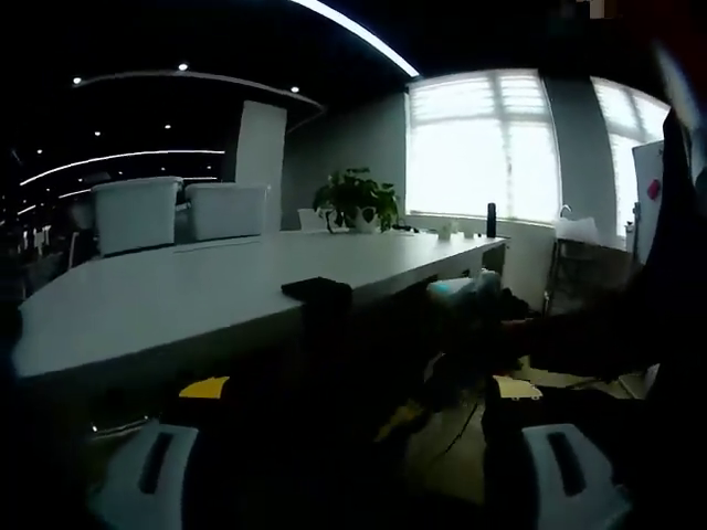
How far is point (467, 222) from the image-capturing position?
2.08 m

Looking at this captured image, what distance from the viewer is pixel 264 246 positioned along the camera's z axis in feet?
1.92

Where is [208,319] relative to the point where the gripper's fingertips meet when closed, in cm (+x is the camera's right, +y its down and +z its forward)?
(-11.2, -1.2, 2.1)

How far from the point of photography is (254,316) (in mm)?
158

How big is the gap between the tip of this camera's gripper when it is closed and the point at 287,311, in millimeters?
77

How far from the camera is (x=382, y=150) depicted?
268.5 centimetres

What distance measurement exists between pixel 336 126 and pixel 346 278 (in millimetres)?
3658

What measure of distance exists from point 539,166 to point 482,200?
2.425 feet

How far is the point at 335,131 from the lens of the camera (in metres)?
3.17

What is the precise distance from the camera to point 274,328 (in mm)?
168

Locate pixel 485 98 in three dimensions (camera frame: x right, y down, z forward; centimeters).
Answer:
(135.6, -184.7, 174.6)

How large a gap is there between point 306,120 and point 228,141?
1469 mm

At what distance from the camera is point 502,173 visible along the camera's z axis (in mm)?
1845

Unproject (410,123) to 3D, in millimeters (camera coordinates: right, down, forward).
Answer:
(610, -1788, 2408)

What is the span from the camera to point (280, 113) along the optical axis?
8.987 feet

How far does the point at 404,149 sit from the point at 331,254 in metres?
2.52

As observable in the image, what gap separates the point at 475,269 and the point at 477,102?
7.762 feet

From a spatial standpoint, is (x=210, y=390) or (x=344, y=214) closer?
(x=210, y=390)

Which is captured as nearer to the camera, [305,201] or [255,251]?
[255,251]

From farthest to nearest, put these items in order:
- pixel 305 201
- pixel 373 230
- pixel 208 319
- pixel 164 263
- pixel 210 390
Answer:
1. pixel 305 201
2. pixel 373 230
3. pixel 164 263
4. pixel 208 319
5. pixel 210 390

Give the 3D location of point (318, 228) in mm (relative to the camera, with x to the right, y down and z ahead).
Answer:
(-311, -303, 1693)

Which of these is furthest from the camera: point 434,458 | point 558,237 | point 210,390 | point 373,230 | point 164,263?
point 558,237

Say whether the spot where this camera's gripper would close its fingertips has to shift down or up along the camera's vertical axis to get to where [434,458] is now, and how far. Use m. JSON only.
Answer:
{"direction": "down", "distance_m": 0.660}

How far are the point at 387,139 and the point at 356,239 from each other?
2.40 m

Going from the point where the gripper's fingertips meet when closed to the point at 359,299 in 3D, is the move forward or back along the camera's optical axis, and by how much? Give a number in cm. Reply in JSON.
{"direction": "forward", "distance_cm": 11.6}

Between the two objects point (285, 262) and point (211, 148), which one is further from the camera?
point (211, 148)

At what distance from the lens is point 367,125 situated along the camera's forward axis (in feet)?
9.12
